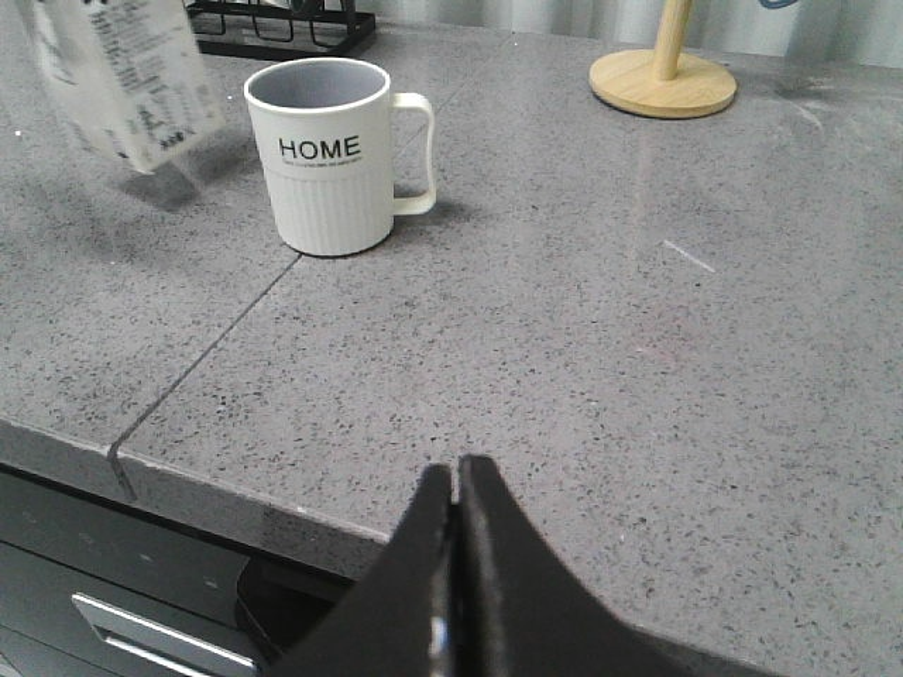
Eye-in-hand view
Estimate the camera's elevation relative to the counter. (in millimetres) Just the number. 245
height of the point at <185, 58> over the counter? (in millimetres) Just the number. 93
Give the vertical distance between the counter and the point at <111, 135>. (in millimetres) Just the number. 57
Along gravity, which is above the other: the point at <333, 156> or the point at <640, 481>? point at <333, 156>
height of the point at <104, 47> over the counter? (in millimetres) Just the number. 112
